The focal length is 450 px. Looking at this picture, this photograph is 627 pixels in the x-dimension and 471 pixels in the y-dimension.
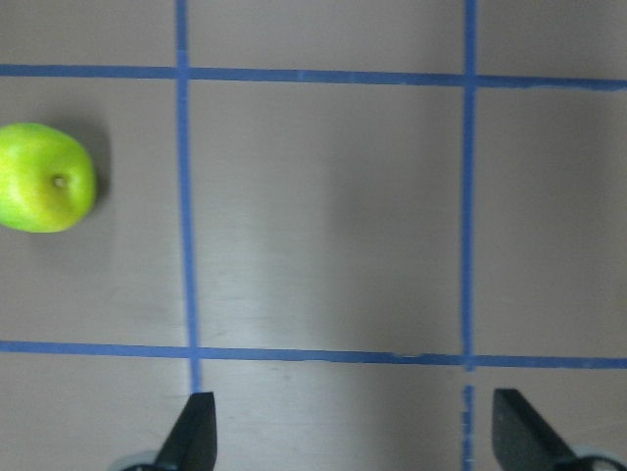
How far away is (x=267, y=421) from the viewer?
40.4cm

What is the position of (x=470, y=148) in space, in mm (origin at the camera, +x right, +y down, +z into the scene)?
(130, -74, 381)

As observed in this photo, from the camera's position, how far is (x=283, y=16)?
1.223ft

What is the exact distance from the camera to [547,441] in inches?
4.44

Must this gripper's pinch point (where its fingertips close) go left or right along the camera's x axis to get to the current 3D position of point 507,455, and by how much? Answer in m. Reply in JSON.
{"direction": "right", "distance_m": 0.044}

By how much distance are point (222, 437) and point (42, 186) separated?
0.837 ft

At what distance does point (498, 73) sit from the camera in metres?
0.375

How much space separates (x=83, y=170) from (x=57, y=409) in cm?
21.9

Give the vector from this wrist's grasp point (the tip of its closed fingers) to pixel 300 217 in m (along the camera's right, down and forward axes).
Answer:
(-0.026, -0.074, 0.227)

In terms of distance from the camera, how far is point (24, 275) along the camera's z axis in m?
0.395

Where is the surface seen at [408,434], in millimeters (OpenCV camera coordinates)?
(81, 174, 403)

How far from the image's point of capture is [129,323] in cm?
39.7

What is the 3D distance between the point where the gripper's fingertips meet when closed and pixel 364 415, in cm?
26.3

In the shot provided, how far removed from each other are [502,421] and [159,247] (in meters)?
0.321

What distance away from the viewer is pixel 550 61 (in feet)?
1.227

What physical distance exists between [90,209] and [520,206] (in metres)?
0.366

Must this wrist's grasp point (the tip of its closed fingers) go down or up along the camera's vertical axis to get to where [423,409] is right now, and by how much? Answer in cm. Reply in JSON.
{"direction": "down", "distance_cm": 9.4}

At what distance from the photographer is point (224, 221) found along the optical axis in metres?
0.389

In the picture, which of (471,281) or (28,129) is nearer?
(28,129)

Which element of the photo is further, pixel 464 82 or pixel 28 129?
pixel 464 82

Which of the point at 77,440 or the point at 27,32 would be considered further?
the point at 77,440

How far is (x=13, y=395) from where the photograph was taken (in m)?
0.404

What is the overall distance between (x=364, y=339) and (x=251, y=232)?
0.444ft

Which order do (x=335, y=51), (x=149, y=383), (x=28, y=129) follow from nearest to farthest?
1. (x=28, y=129)
2. (x=335, y=51)
3. (x=149, y=383)

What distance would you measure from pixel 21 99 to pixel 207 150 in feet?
0.532

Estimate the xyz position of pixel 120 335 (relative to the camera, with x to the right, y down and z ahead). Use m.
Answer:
(-0.171, 0.086, 0.398)

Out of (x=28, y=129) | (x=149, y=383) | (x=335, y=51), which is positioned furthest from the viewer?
(x=149, y=383)
